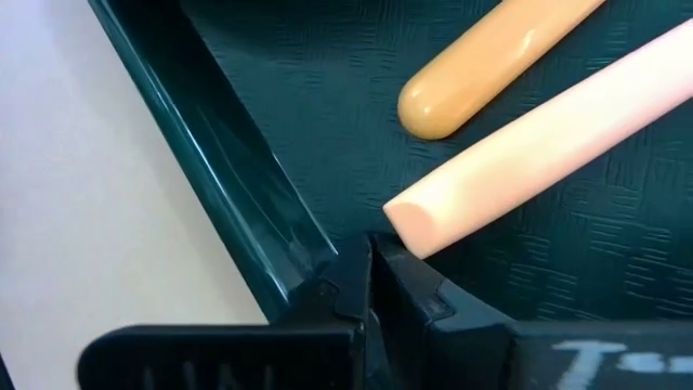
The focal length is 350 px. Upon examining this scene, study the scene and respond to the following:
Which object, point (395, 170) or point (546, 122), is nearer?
point (546, 122)

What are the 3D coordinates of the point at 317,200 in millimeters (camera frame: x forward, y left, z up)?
(123, 9, -2)

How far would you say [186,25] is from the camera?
0.139m

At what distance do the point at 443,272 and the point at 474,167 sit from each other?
37 mm

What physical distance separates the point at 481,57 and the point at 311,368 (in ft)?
0.304

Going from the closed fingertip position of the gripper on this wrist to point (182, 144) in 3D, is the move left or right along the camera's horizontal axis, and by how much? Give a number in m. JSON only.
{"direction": "left", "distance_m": 0.063}

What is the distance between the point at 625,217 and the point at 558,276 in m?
0.023

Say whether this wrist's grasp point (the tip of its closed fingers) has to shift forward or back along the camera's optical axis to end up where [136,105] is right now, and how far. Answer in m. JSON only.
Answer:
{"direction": "forward", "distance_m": 0.050}

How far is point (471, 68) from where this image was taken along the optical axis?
9.7 centimetres

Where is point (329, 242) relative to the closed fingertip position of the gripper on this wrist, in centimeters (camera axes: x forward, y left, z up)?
(1.3, 1.6, 0.3)

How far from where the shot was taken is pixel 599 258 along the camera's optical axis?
9.6cm

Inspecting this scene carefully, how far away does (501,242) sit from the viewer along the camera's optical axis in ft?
0.342

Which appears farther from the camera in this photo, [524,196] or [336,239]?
[336,239]

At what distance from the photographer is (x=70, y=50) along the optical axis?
172 millimetres

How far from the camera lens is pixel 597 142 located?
0.085 metres

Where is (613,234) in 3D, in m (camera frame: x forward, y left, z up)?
(0.095, -0.073, -0.010)

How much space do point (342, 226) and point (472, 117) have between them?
0.054 meters

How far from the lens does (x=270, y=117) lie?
12.8 centimetres

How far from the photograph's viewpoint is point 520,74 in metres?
0.101

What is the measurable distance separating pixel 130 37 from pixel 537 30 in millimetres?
129

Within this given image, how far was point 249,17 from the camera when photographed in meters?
0.132

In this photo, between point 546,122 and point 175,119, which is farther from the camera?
point 175,119

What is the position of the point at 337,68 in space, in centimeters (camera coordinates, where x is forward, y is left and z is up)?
(12.0, 0.2, 4.4)

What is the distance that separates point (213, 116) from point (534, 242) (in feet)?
0.362

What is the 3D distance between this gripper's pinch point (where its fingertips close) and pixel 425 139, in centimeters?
4.0
